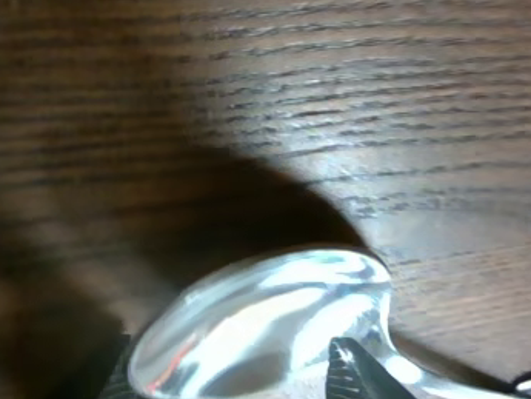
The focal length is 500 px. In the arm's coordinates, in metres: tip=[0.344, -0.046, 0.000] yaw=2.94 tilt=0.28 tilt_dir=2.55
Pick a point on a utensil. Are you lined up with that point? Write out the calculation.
Utensil: at (240, 335)
Going straight down, the gripper lands at: (216, 337)
Offset right in the image ≈ 0.005 m
Offset up in the image ≈ -0.001 m
Image right, in the arm's axes = (cos(yaw), sin(yaw)) = (cos(2.94), sin(2.94)) = (-0.980, 0.200)
Image up, in the arm's axes = (-sin(yaw), cos(yaw)) = (-0.200, -0.980)
Move = offset right · image right + offset up · image up = 0.005 · (-0.980, 0.200) + (-0.001) · (-0.200, -0.980) = (-0.005, 0.002) m
New position = tip + move = (0.344, -0.046) + (-0.005, 0.002) = (0.339, -0.044) m
Length of the move = √((-0.005)² + 0.002²) = 0.005 m
Lined up (within 0.02 m)? 0.005 < 0.02, so yes
